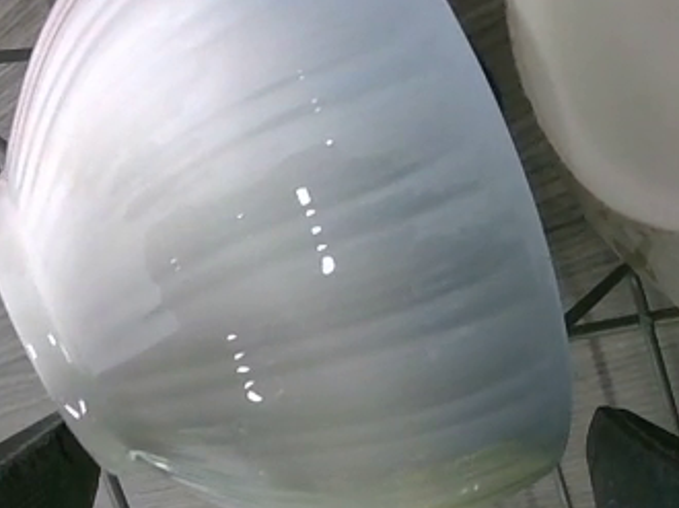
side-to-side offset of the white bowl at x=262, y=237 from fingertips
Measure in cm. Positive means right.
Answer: -1.0
